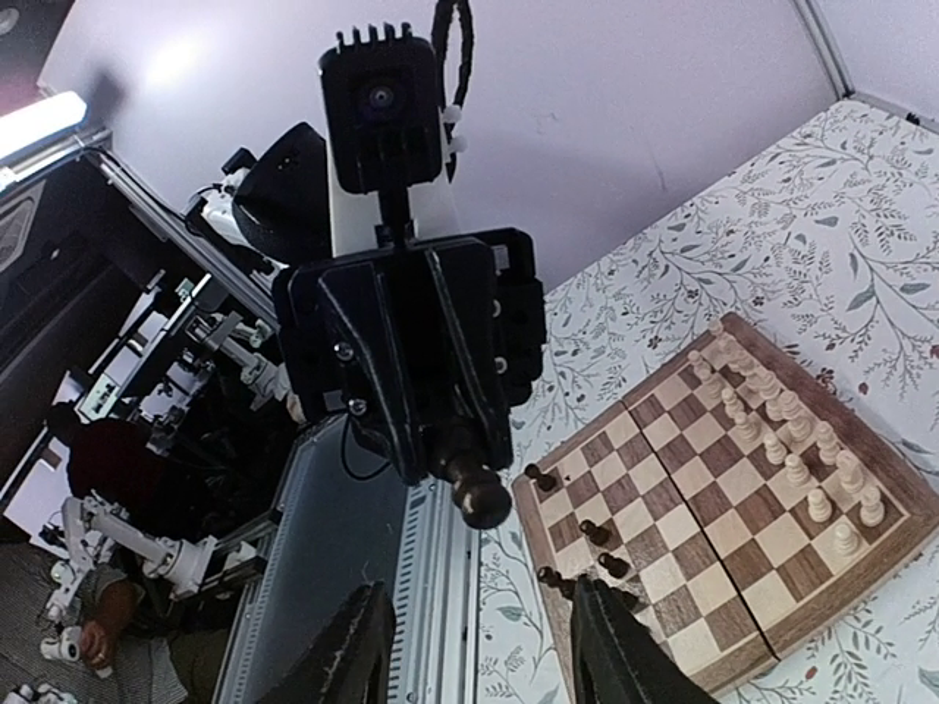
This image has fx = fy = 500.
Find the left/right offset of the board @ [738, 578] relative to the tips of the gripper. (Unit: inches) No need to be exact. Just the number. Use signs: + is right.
+7
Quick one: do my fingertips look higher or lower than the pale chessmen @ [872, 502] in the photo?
lower
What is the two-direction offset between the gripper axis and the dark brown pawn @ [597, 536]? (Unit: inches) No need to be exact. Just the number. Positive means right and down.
(+4, +8)
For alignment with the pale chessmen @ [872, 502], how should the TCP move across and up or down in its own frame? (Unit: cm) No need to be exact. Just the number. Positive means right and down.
(+26, +10)
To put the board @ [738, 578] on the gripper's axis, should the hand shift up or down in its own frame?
down
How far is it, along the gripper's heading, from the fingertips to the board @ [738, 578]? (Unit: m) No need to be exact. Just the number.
0.13
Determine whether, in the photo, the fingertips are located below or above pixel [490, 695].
above
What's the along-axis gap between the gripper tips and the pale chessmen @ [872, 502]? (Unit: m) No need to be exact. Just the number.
0.11
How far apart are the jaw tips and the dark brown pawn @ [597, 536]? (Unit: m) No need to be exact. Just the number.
0.32
